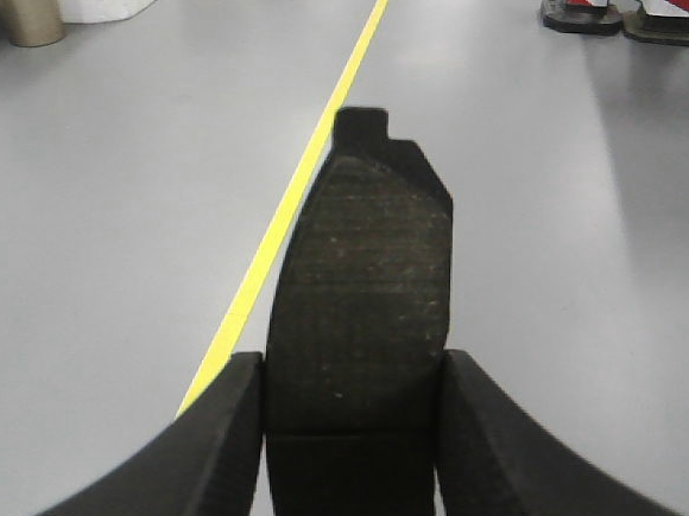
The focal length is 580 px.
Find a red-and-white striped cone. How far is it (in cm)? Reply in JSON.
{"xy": [583, 11], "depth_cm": 291.0}
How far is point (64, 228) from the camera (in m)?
1.375
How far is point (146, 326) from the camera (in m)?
1.148
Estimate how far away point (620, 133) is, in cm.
218.2
